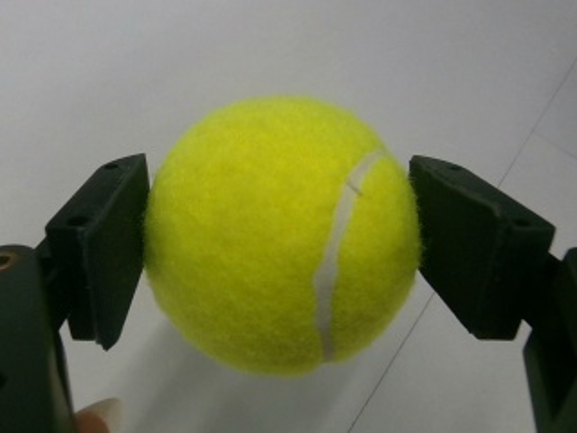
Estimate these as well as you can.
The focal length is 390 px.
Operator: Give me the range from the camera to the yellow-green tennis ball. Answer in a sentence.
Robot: Along the camera's viewing axis, the yellow-green tennis ball is 8.0 centimetres out.
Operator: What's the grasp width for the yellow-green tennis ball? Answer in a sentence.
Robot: A gripper closing on the yellow-green tennis ball needs an opening of about 6.6 centimetres.
